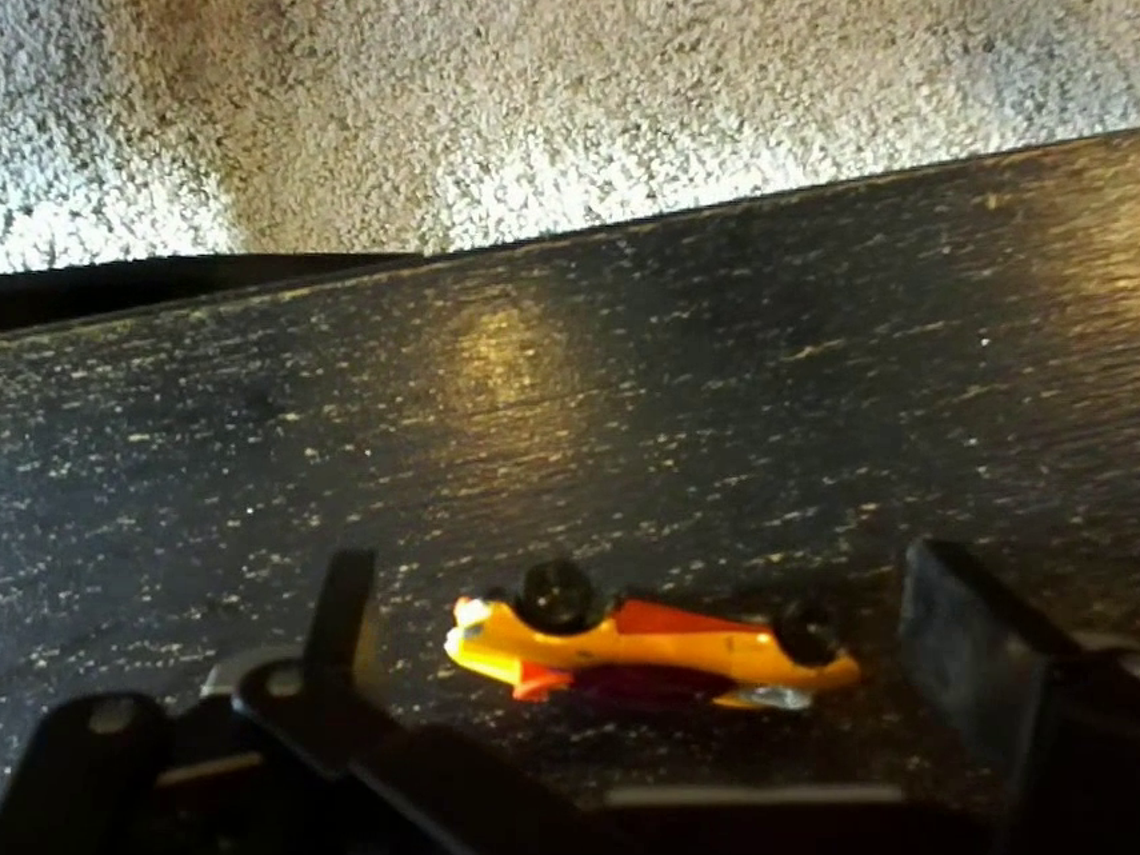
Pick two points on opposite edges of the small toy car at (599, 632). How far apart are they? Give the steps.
Physical size ≈ 6.9 cm
Edge pixels: (455, 626), (839, 643)
Apparent size = √((839 - 455)² + (643 - 626)²) = 384 px
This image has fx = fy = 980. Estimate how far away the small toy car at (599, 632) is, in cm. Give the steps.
Depth = focal length · physical size / apparent size = 980 · 6.9 / 384 = 17.6 cm
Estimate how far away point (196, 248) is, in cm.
67.6
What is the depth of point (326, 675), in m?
0.118
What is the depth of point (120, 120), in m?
0.699
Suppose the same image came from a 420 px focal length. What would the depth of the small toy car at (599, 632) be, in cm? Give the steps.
Depth = focal length · physical size / apparent size = 420 · 6.9 / 384 = 7.5 cm
